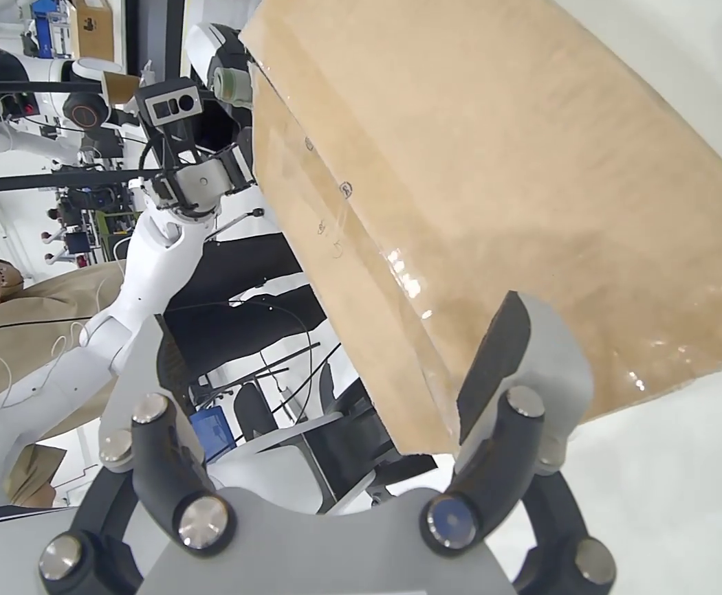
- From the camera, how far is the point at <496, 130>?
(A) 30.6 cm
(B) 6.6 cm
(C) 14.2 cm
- C
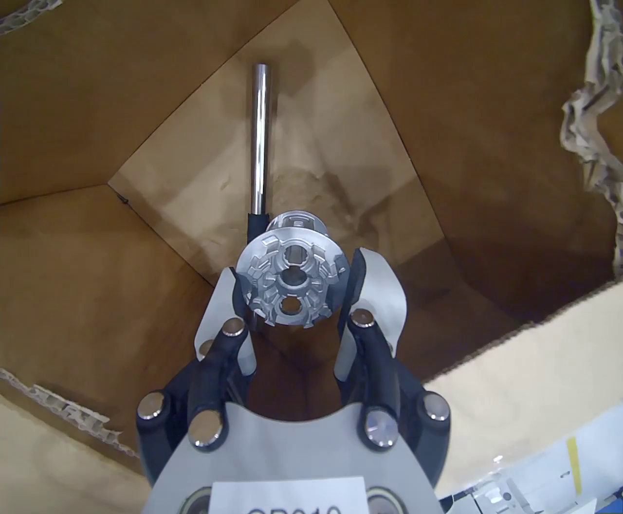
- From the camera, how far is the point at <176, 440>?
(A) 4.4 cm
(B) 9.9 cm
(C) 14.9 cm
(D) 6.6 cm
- D
